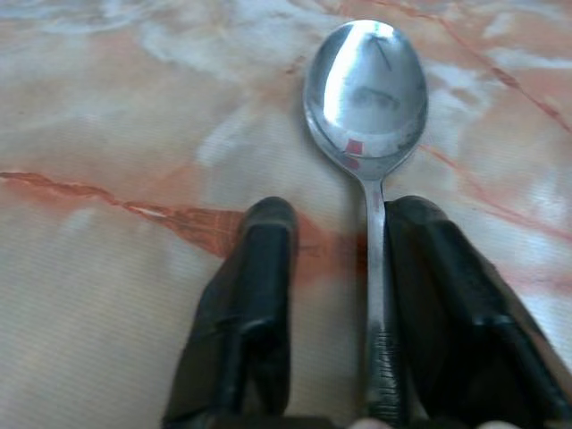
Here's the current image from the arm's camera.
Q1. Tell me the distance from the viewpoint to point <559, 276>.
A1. Roughly 3.7 in.

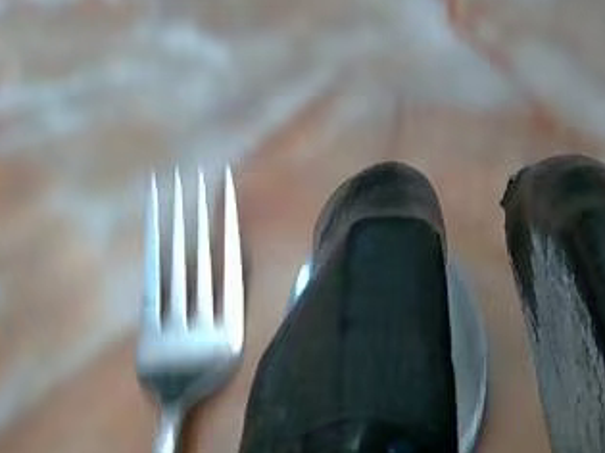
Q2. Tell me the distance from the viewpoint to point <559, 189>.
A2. Roughly 3.4 in.

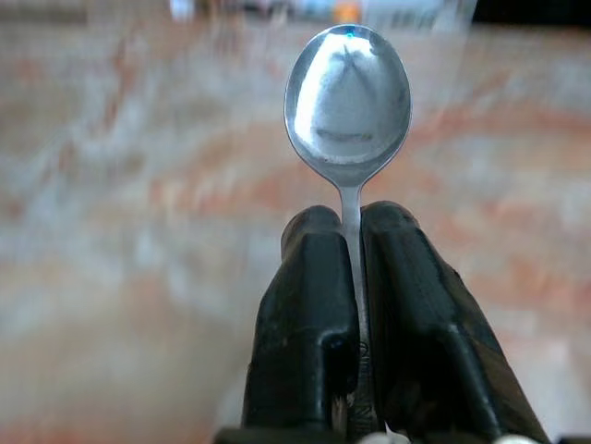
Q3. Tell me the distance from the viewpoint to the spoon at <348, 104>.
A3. Roughly 4.6 in.

